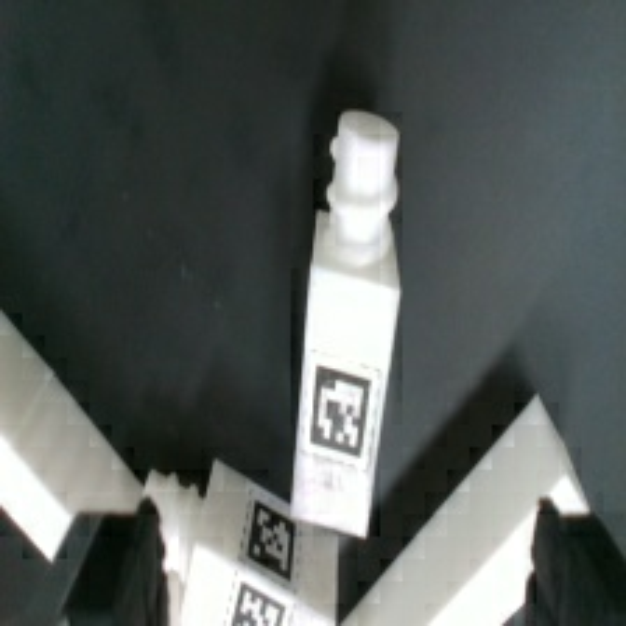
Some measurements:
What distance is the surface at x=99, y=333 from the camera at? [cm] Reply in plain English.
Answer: The surface at x=99, y=333 sits 19.4 centimeters from the camera.
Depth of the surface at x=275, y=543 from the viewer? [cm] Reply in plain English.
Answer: Looking through the camera, the surface at x=275, y=543 is about 19.8 centimeters away.
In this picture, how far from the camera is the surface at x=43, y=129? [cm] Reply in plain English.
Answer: The depth at the surface at x=43, y=129 is 17.2 centimeters.
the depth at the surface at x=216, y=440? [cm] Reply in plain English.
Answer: The surface at x=216, y=440 is at a depth of 20.5 centimeters.
